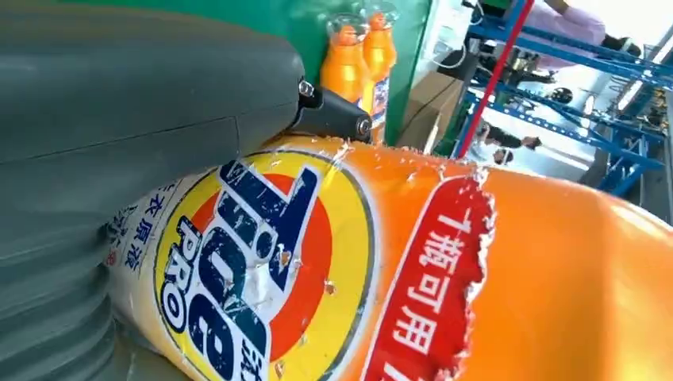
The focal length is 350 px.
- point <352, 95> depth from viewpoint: 520 mm
